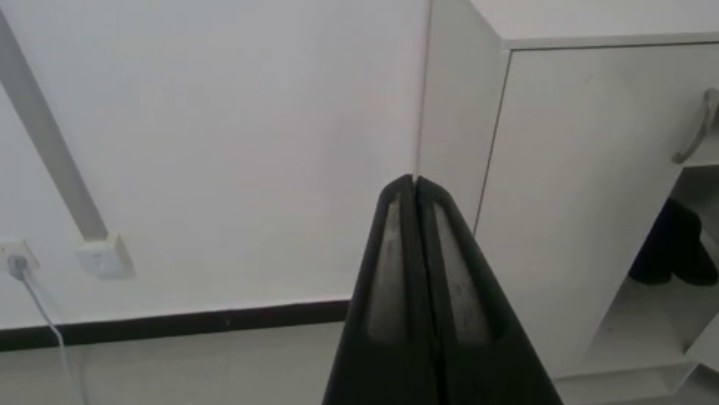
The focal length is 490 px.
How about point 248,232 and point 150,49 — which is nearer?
point 150,49

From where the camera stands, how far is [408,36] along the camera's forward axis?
0.786 metres

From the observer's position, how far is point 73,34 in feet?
2.400

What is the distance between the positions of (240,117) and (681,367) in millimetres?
1097

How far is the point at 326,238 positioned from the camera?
3.517 feet

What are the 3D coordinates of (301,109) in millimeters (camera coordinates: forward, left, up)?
(854, 101, 163)

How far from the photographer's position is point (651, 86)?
1.699 ft

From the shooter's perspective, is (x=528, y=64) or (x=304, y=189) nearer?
(x=528, y=64)

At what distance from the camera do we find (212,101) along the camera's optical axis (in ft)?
2.707

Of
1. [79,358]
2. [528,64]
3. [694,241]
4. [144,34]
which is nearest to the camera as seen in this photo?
[528,64]

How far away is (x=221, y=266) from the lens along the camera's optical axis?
3.599 ft

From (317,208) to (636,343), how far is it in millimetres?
764

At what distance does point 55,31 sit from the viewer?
726 mm

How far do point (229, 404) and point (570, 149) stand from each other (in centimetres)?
94.1

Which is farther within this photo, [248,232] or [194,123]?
[248,232]

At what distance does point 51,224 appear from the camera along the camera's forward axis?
38.04 inches

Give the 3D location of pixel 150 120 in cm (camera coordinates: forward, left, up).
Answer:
(83.8, 35.6, 13.9)

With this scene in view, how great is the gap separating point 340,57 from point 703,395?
1166mm

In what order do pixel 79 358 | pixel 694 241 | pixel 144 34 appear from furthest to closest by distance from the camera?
pixel 79 358 > pixel 694 241 > pixel 144 34

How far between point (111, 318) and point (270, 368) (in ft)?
1.312

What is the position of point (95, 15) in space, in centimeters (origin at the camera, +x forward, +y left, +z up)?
(71.6, 38.2, 27.1)

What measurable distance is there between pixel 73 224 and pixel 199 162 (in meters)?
0.299

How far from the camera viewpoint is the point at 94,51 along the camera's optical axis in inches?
29.49
